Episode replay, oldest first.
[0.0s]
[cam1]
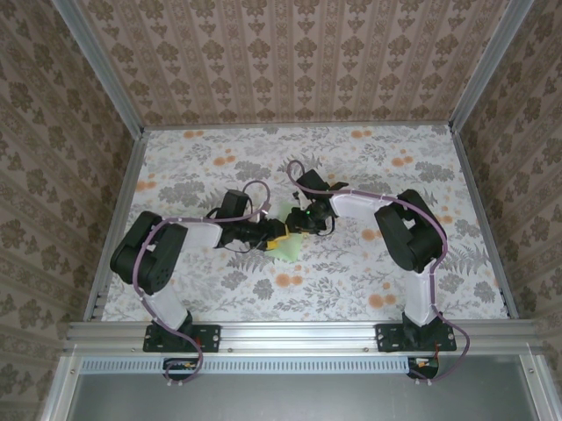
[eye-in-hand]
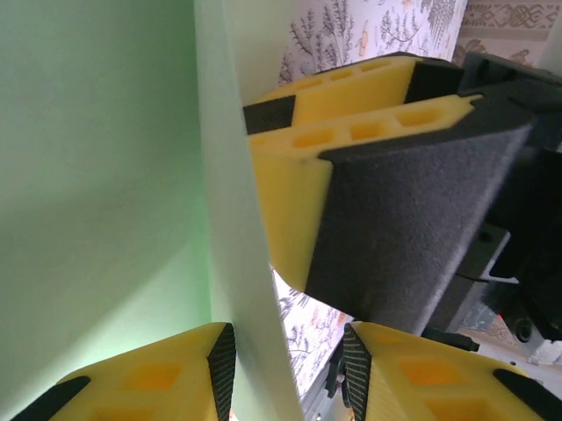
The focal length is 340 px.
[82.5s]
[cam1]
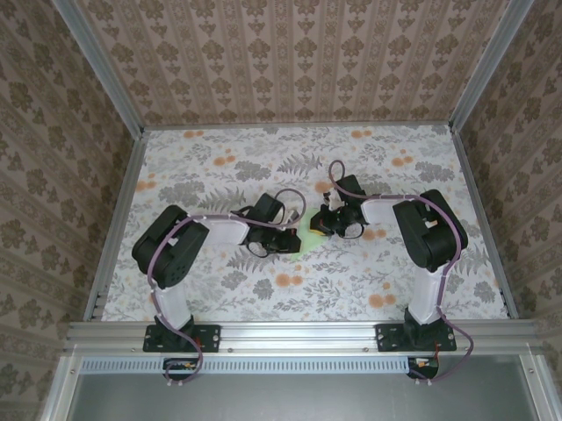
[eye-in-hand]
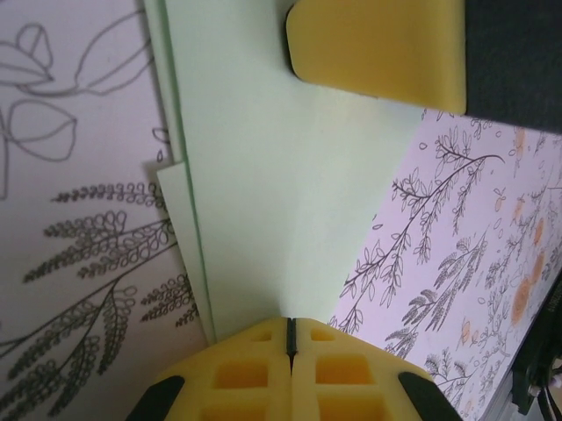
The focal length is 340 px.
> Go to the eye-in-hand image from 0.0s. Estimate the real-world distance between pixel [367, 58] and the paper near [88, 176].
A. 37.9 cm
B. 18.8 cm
B.
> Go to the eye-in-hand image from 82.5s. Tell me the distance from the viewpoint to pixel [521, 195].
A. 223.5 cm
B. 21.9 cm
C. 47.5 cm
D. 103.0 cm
B.
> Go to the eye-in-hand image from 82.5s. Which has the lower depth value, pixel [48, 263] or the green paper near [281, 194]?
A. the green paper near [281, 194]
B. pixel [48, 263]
B.
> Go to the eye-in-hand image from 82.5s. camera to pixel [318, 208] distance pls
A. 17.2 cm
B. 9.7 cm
B.
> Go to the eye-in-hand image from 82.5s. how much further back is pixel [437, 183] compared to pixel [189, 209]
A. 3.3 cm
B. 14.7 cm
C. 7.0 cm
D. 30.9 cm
C.
